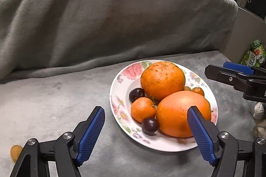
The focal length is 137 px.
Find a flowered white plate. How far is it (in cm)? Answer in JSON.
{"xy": [122, 77], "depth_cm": 22.5}
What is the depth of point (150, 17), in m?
0.263
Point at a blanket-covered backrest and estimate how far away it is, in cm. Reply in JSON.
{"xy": [95, 18], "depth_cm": 20.8}
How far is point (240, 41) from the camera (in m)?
0.529
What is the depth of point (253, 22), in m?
0.468
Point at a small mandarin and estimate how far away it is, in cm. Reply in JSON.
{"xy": [143, 109], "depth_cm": 17.8}
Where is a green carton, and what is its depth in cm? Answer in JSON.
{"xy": [254, 55], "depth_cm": 57.7}
